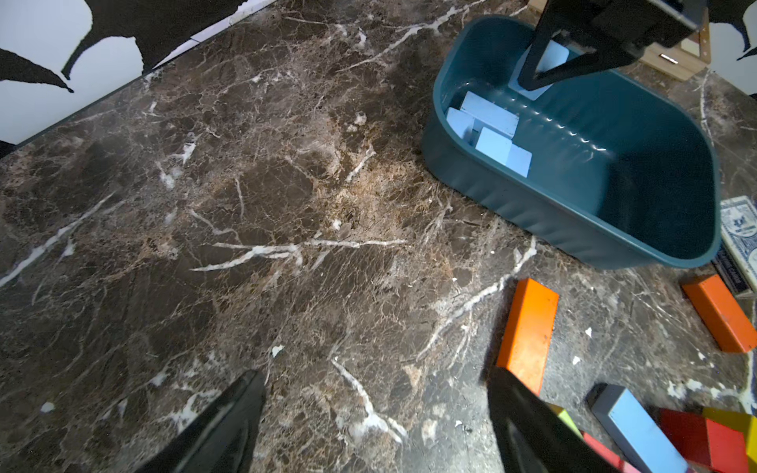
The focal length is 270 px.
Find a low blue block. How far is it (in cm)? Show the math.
Location: (650, 452)
Edges: (621, 449), (654, 422)
Apparent span = sqrt((654 - 621)^2 + (449 - 422)^2) = 43 px
Physical span ≈ 3.2 cm
Distance from the camera = focal length * physical span / apparent span = 270 * 3.2 / 43 = 20.1 cm
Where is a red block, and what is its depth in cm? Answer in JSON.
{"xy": [679, 424], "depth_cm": 20.6}
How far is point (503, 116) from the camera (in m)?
0.274
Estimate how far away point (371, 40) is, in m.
0.307
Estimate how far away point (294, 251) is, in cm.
21.6
